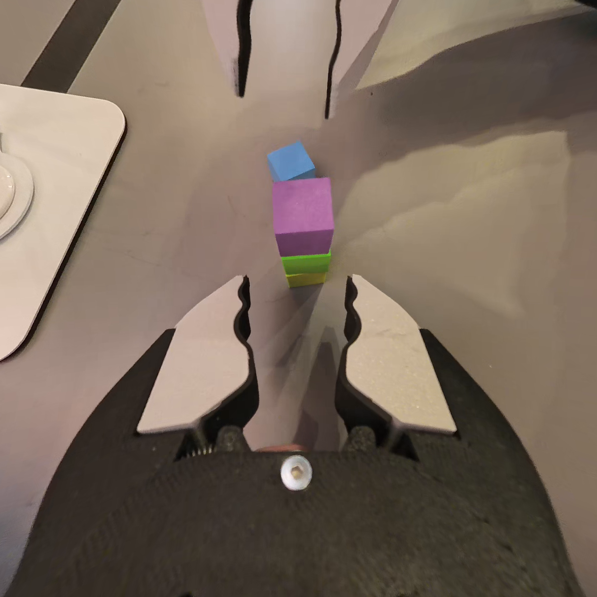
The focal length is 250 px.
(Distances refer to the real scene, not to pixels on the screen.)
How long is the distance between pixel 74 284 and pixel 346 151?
22.9 cm

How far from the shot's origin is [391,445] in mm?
64

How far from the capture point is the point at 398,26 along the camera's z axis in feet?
0.744

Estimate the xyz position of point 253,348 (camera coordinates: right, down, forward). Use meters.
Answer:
(-0.030, 0.033, 0.168)

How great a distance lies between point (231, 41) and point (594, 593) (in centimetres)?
33.2

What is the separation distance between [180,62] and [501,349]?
1.151 feet

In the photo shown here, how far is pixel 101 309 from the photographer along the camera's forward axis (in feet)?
0.585

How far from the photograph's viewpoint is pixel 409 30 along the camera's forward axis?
0.225m

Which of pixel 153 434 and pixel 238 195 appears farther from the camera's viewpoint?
pixel 238 195

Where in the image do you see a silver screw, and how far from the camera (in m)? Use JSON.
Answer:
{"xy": [296, 472], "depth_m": 0.052}

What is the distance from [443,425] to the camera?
61mm

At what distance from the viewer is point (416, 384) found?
0.232 feet

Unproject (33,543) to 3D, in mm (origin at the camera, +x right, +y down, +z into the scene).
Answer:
(-46, 42, 43)

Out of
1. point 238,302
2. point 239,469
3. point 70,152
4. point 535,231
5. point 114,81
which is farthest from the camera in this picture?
point 114,81

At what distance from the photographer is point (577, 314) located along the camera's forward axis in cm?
16.3

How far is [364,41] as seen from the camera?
112 millimetres

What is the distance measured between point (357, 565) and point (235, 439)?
31 mm

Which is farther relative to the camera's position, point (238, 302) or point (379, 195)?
point (379, 195)
